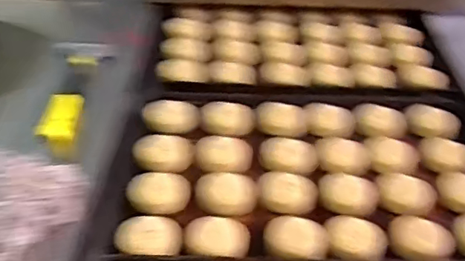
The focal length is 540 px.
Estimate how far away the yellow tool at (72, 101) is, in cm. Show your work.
Edge pixels: (97, 43), (53, 156)
Actual size parallel to the image plane ≈ 22.0 cm
Size in pixels = √((97 - 53)² + (156 - 43)²) = 121 px
Depth = focal length · actual size / size in pixels = 540 · 22.0 / 121 = 98.2 cm
